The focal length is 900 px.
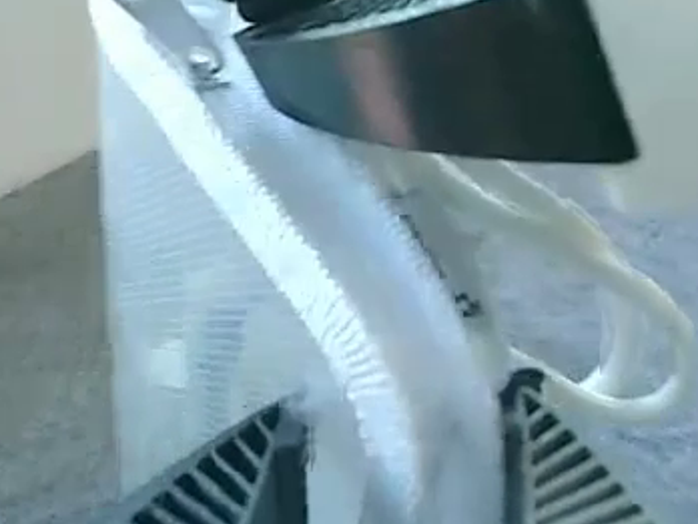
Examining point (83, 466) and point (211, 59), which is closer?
point (211, 59)

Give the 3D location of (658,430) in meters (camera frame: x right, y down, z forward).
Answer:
(0.117, 0.064, 0.345)

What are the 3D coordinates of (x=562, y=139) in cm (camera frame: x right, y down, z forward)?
(2.5, -1.4, 10.7)

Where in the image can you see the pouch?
[185, 257]

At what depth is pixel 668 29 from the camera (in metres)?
0.10

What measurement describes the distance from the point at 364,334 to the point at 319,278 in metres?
0.01

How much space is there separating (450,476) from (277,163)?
52mm

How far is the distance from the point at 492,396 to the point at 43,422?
29.7 cm

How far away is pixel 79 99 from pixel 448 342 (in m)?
0.46

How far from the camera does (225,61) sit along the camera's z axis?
0.15 m

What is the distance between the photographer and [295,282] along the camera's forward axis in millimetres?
129

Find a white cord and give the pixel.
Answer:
(634, 340)

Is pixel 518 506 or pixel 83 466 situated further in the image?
pixel 83 466

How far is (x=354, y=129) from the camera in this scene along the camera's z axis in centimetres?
13.0

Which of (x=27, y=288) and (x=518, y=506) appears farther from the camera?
(x=27, y=288)

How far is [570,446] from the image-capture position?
110 mm

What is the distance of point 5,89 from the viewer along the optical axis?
1.657 feet

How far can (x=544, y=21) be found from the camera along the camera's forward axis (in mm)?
101

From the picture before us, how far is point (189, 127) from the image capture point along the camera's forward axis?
141 mm
